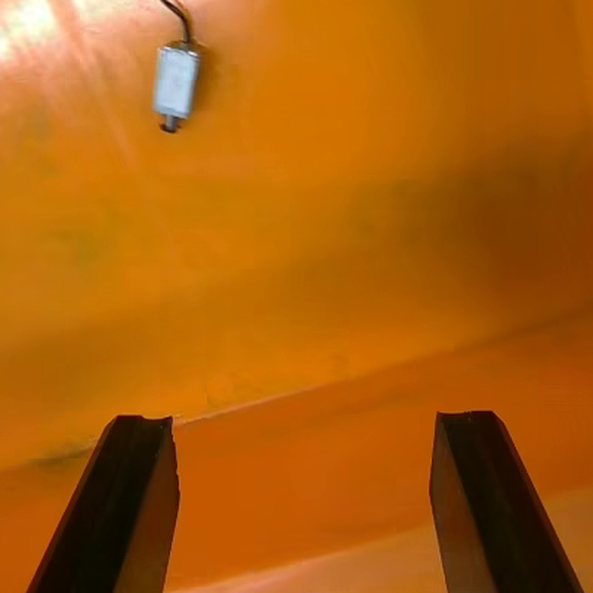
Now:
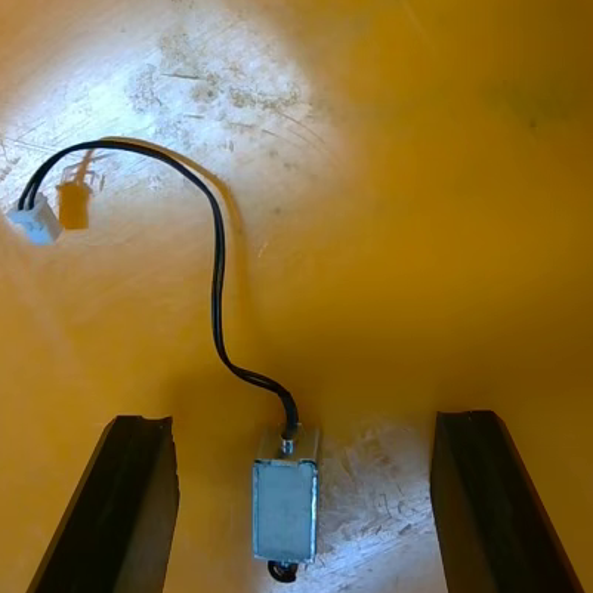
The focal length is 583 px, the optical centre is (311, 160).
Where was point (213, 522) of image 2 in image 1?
[128, 105]
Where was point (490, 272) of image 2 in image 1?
out of view
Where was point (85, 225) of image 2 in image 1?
out of view
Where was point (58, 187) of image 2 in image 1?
out of view
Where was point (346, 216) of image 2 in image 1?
out of view
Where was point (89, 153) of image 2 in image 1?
out of view
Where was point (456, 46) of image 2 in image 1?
out of view
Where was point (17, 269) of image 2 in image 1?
out of view
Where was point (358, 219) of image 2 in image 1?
out of view
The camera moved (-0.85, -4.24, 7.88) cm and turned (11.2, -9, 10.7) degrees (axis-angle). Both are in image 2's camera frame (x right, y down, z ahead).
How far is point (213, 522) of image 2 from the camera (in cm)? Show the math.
In image 1: (128, 105)
Lens distortion: small
Without the rotation = (128, 105) rotated by (-11.2, 9, -10.7) degrees = (227, 244)
Disparity in y = 244 - 522 = -278 px
Pixels from centre = 244 - 160 = 84 px
Depth = (focal length * move down - pixels from centre * move ahead) / disparity = (583 * (-4.24) - 84 * 7.88) / (-278) = (-2471.92 - 661.92) / (-278) = -3133.84 / (-278) = 11.3 cm
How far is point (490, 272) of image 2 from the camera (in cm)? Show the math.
In image 1: out of view, so can't triangulate
Depth ≈ 9.9 cm
